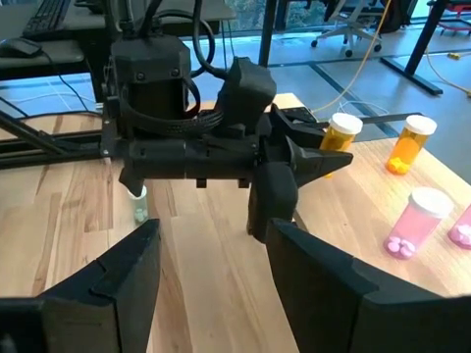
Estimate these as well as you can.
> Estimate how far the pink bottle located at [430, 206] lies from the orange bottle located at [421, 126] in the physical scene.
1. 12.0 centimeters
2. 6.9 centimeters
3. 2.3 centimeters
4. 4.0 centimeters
1
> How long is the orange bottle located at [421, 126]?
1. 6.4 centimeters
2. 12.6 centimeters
1
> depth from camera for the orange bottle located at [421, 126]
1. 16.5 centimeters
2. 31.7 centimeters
2
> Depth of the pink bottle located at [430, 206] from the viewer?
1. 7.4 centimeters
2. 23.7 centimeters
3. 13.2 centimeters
2
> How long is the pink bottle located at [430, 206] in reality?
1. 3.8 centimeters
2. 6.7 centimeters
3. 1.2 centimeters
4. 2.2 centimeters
2
